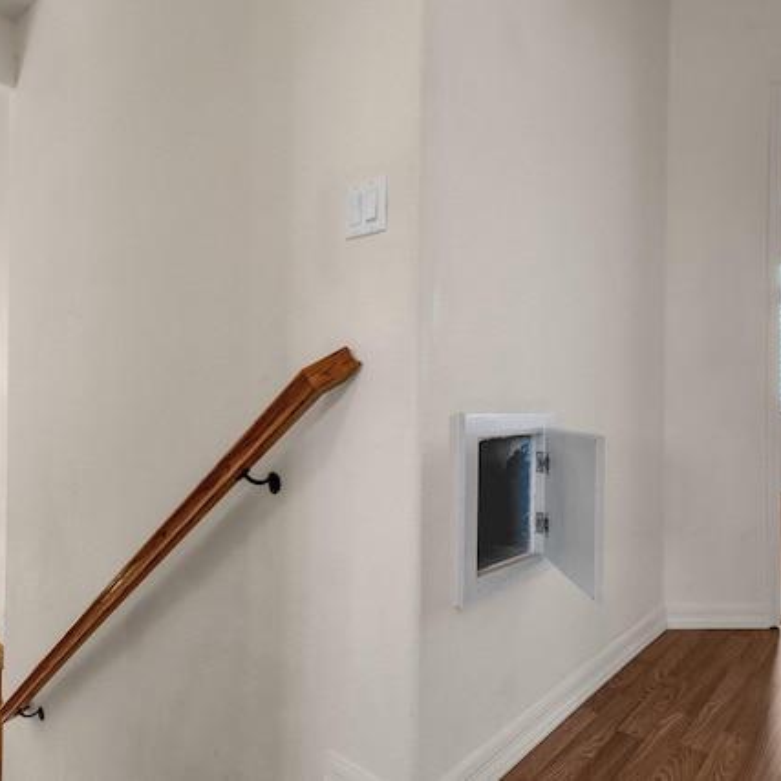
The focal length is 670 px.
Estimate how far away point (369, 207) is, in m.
1.416
